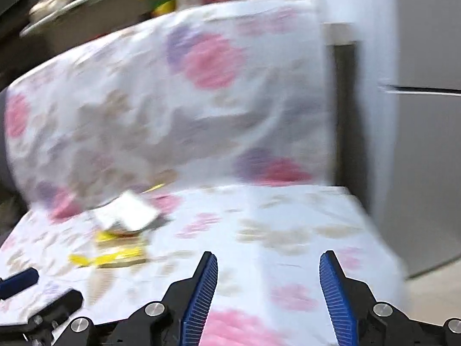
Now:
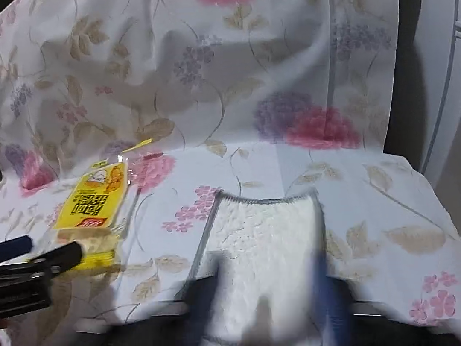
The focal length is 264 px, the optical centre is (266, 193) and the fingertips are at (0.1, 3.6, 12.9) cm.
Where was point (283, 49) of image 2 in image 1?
[252, 119]
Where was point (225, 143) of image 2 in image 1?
[215, 186]
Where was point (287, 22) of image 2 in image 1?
[254, 101]
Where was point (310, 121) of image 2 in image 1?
[274, 168]
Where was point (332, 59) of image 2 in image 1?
[286, 123]
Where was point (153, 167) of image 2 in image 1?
[166, 202]
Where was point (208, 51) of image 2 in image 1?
[202, 122]
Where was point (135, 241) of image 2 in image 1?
[158, 244]
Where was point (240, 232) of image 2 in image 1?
[225, 237]
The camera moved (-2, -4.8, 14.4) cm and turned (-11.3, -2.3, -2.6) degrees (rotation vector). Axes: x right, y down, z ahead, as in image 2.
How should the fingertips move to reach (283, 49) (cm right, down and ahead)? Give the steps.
In image 1: (252, 119)
Lens distortion: too large to triangulate
Depth by eye: about 27.3 cm
Right of the camera: about 1.9 cm
Down from the camera: about -16.7 cm
From the fingertips = (right, down, depth) - fingertips = (1.9, -16.7, 27.3) - (0.1, 3.6, 12.9) = (1.8, -20.3, 14.4) cm
Between the fingers? no
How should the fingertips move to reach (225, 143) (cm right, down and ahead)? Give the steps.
In image 1: (215, 186)
Lens distortion: too large to triangulate
Depth by eye: about 35.5 cm
Right of the camera: about -5.7 cm
Down from the camera: about -6.8 cm
From the fingertips = (right, down, depth) - fingertips = (-5.7, -6.8, 35.5) - (0.1, 3.6, 12.9) = (-5.8, -10.4, 22.6) cm
Between the fingers? no
